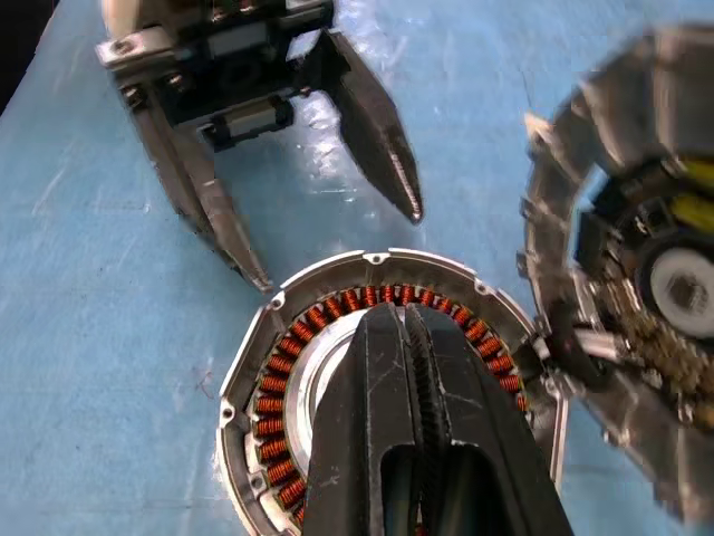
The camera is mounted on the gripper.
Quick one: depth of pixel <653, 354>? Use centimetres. Roughly 9.9 cm from the viewpoint.
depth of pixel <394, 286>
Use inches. Roughly 5.4 in from the viewpoint.
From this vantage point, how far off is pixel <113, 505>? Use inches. That's 5.3 in.
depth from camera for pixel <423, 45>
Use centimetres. 23.6 cm.
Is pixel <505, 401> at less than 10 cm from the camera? yes
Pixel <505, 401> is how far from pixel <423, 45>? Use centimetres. Around 22.0 cm.
